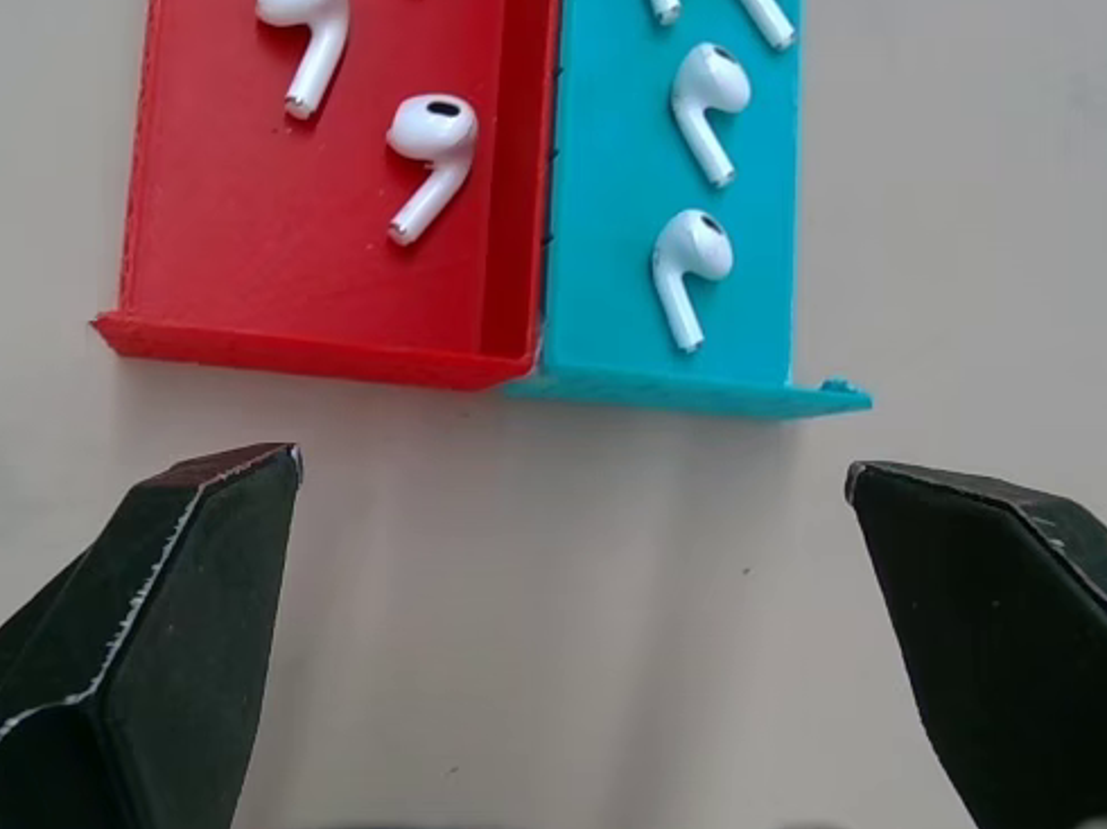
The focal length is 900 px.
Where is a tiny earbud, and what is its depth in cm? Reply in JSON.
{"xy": [715, 80], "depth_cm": 18.9}
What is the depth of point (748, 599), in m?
0.20
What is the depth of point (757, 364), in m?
0.20
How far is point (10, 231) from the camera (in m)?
0.16
